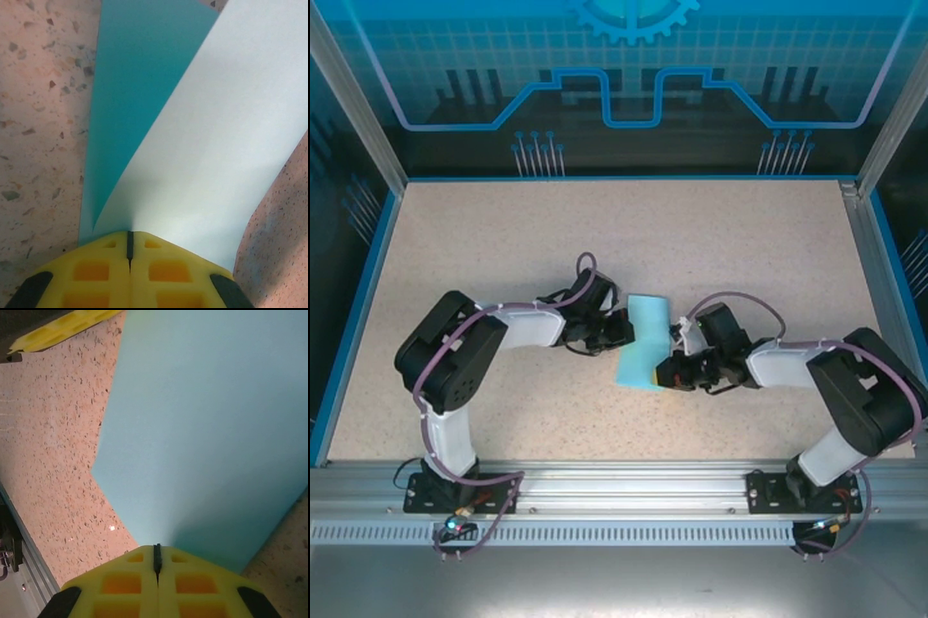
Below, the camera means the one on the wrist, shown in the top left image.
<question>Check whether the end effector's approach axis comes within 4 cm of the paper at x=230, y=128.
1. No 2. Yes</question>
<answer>1</answer>
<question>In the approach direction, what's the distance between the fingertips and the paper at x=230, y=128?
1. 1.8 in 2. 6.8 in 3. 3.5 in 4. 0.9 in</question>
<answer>1</answer>
